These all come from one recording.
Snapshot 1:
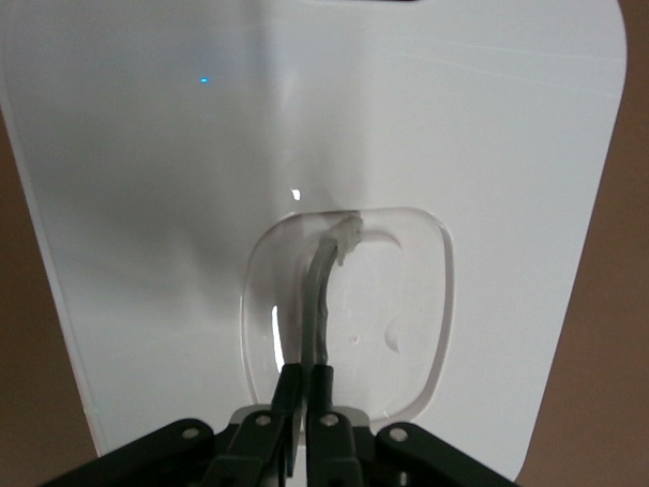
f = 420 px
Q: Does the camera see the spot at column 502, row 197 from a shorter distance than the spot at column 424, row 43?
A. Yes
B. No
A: B.
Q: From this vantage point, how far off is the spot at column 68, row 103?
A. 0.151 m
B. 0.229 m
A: A.
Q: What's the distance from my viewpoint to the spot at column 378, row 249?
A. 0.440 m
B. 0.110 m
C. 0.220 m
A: C.
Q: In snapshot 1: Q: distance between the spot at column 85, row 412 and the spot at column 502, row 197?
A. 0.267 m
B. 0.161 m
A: A.
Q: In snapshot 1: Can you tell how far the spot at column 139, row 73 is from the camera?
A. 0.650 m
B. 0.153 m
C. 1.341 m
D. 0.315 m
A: B.
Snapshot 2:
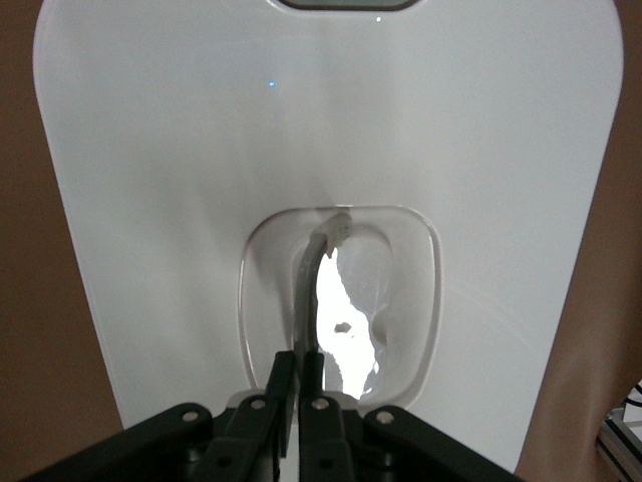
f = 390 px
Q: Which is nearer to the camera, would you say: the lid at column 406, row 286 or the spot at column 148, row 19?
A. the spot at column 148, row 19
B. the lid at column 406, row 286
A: A.
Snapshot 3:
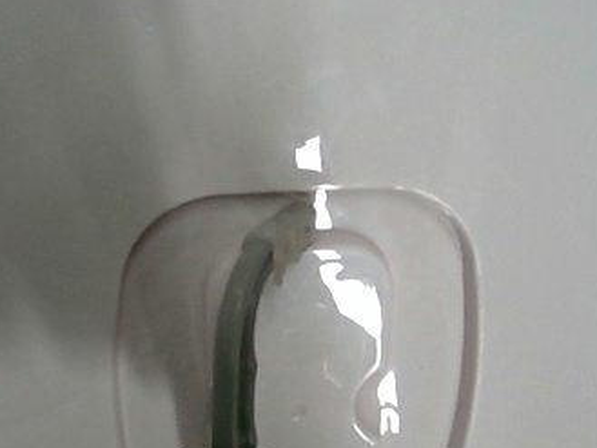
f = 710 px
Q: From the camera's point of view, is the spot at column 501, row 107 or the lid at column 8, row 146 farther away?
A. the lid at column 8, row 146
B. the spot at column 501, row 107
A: B.
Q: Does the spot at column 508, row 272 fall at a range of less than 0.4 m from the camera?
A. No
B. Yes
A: B.
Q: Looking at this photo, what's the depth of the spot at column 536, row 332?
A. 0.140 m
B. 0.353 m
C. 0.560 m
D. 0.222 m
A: D.
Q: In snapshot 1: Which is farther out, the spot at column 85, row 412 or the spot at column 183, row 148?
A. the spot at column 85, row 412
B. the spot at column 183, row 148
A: A.
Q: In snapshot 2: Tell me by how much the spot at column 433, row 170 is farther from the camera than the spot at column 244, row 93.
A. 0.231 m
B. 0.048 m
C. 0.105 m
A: B.
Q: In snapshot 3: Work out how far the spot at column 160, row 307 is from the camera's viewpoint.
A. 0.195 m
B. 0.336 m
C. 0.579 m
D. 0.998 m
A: A.
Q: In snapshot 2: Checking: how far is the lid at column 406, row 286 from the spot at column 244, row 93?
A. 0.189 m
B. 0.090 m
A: A.
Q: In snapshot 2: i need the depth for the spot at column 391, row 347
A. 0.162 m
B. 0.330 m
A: B.
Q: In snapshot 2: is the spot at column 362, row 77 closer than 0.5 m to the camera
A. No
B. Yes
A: B.
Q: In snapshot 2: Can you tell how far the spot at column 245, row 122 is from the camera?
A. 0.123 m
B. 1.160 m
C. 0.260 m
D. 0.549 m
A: C.
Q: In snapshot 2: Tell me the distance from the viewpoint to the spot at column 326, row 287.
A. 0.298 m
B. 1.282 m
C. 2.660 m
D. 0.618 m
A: A.
